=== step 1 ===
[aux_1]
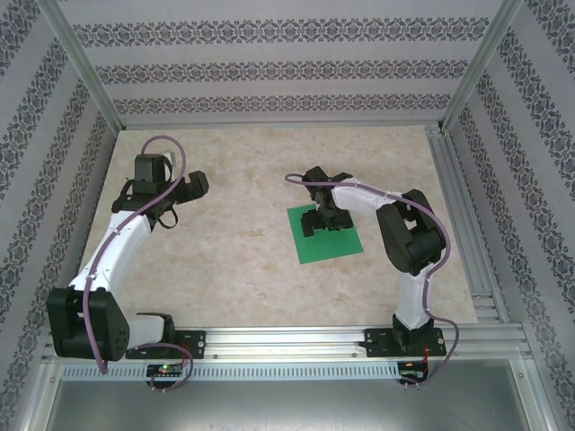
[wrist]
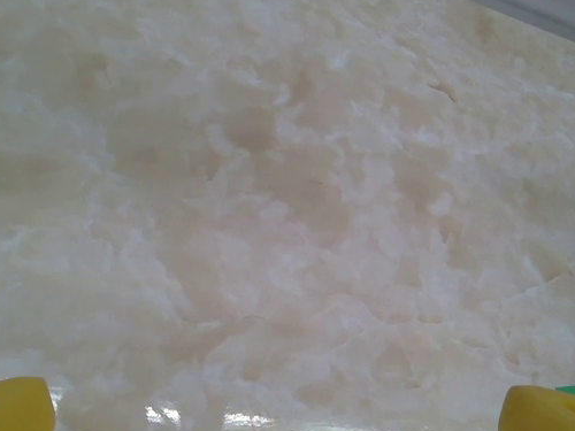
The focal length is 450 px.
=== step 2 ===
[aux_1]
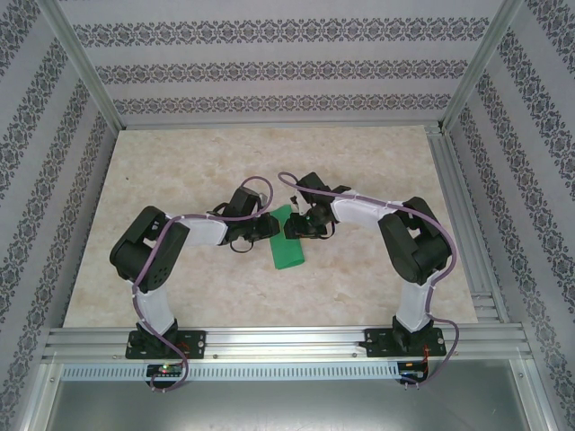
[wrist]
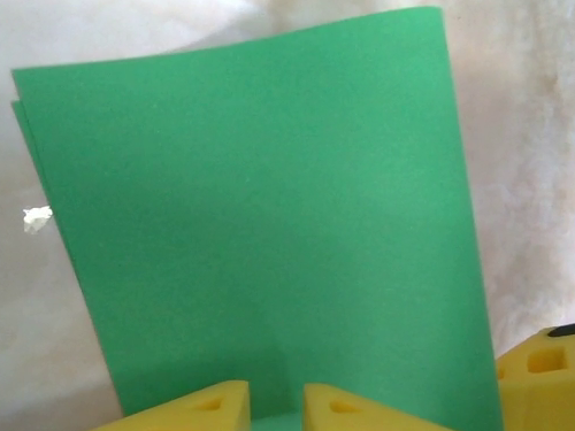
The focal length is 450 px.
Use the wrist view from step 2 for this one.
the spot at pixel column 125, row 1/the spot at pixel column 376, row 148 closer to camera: The spot at pixel column 125, row 1.
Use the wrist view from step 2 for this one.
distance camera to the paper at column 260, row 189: 8.9 cm.
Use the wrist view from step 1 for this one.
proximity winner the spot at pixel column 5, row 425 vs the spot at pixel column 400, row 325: The spot at pixel column 5, row 425.
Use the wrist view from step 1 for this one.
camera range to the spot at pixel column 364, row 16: 38.4 cm.
